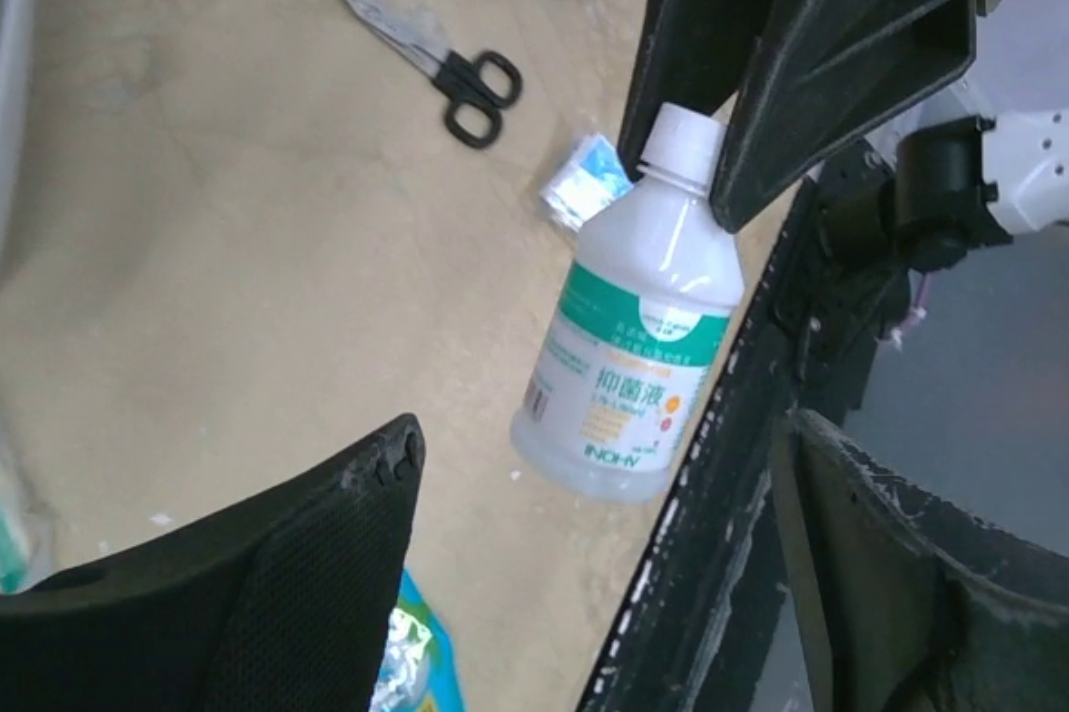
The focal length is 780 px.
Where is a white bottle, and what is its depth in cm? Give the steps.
Pixel: (654, 282)
Edges: (571, 487), (717, 123)
Size in pixels = √((717 − 571)² + (487 − 123)²) = 392 px
Physical size ≈ 9.6 cm
Distance = focal length × physical size / size in pixels = 780 × 9.6 / 392 = 19.1 cm
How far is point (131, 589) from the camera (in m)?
0.07
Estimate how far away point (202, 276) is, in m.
0.35
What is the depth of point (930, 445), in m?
0.64
